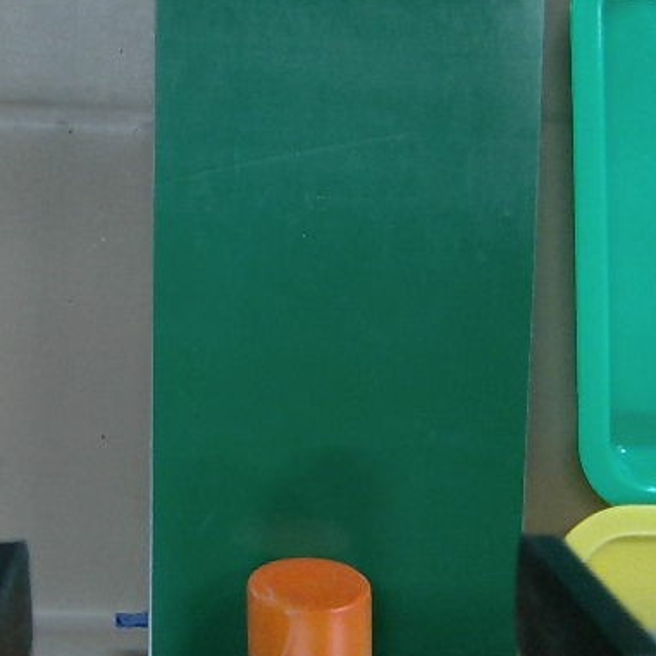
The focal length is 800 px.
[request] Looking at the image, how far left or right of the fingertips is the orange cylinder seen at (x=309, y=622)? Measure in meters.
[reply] 0.021m right
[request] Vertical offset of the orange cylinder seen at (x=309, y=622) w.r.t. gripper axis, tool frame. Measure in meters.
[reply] 0.074m down
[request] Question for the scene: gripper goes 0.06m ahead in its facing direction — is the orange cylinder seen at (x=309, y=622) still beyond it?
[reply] yep
